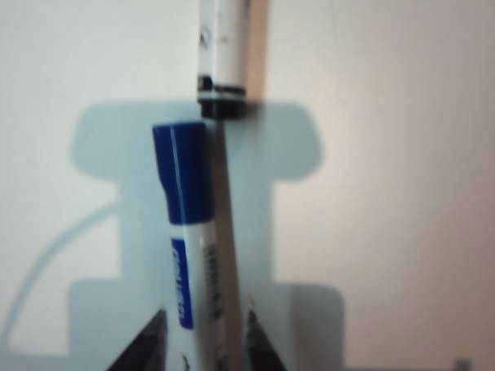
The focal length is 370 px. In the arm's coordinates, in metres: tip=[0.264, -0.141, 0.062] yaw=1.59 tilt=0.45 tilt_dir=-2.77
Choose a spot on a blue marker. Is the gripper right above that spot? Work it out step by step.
Blue marker: at (189, 250)
Going straight down, the gripper lands at: (227, 285)
Error right in the image ≈ -0.011 m
Error up in the image ≈ 0.013 m
Image right, in the arm's axes = (cos(yaw), sin(yaw)) = (cos(1.59), sin(1.59)) = (-0.019, 1.000)
Image up, in the arm's axes = (-sin(yaw), cos(yaw)) = (-1.000, -0.019)
Move = error right × image right + error up × image up = -0.011 × (-0.019, 1.000) + 0.013 × (-1.000, -0.019) = (-0.013, -0.011) m
Target = tip + move = (0.264, -0.141) + (-0.013, -0.011) = (0.251, -0.152) m
Length of the move = √((-0.013)² + (-0.011)²) = 0.017 m
Lined up (within 0.02 m)? 0.017 < 0.02, so yes
